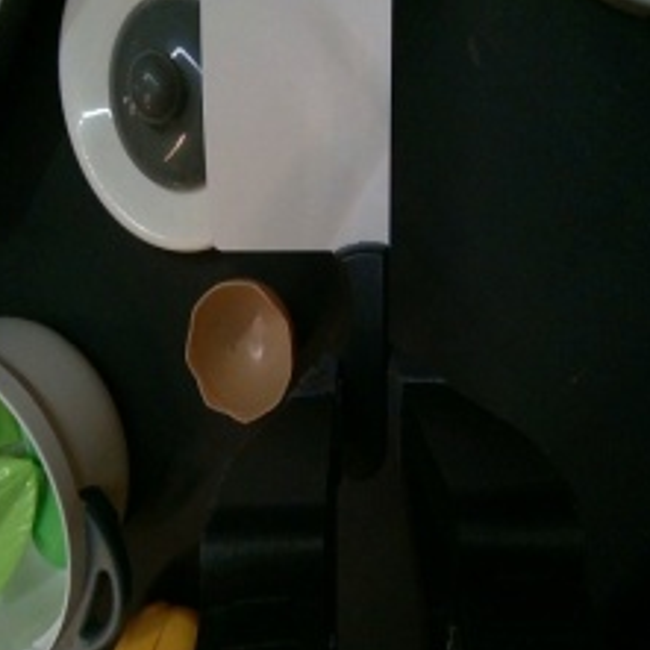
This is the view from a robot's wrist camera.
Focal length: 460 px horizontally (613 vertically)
Prompt: How much distance separates the camera from the surface at (313, 557)?
Response: Close to 2.8 inches.

Prompt: need distance the surface at (569, 519) to the white pot lid at (145, 98)
Response: 6.3 inches or so.

Prompt: what is distance of the small wooden bowl to the camera
Response: About 7.5 inches from the camera.

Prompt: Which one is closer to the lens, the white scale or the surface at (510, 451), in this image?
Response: No white scale in view, so I can't say.

